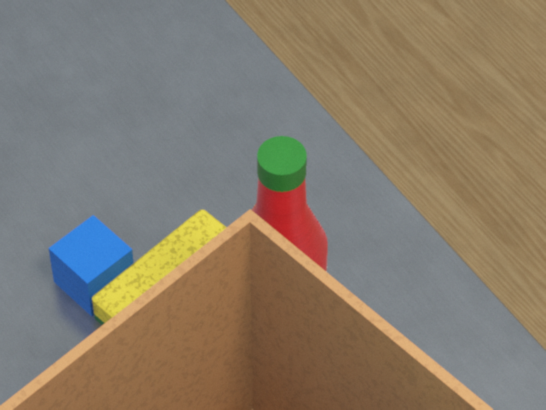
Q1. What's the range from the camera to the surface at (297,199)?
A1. around 1.20 m

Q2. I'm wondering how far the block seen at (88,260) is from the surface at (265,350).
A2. around 0.17 m

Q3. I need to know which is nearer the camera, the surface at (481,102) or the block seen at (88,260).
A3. the block seen at (88,260)

